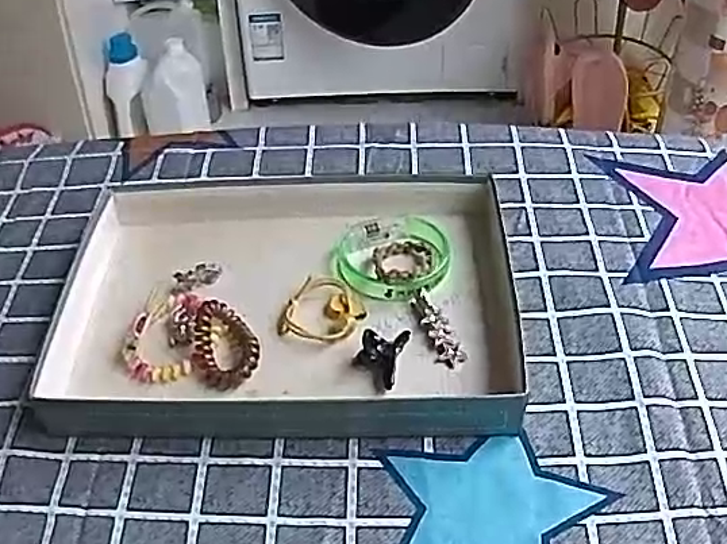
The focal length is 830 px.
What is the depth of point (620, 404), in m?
0.49
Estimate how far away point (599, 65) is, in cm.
144.0
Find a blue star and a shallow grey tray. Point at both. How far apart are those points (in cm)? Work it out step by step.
Blue star: pixel (489, 513), depth: about 43.8 cm
Shallow grey tray: pixel (272, 232), depth: about 60.5 cm
Gap across the image: about 22.0 cm
Depth gap = 60.5 - 43.8 = 16.7 cm
Straight-line distance = sqrt(gap across the image^2 + depth gap^2) = sqrt(22.0^2 + 16.7^2) = 27.6 cm
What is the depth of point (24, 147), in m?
0.71
